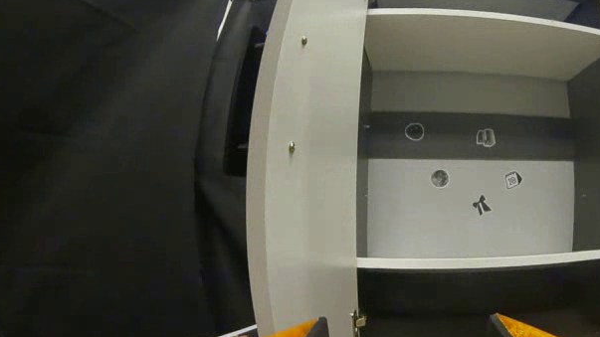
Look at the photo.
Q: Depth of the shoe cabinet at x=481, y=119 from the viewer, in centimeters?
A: 58.8
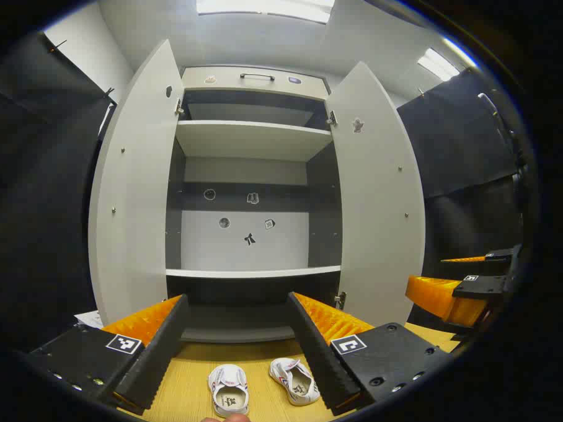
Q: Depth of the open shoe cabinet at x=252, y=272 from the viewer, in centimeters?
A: 43.3
